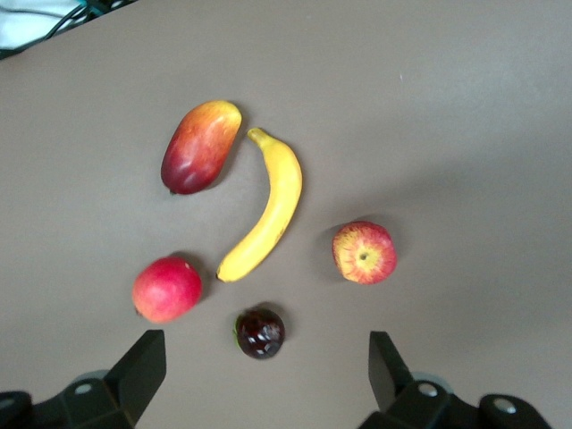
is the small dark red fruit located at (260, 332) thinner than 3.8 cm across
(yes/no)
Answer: No.
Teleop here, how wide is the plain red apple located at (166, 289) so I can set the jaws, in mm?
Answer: 81 mm.
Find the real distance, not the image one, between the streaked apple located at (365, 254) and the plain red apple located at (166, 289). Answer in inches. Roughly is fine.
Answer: 9 in.
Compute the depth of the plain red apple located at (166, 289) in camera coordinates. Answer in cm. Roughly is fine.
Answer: 40 cm.
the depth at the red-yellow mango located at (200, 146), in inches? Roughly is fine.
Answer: 15 in.
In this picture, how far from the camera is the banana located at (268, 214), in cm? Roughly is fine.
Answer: 40 cm.
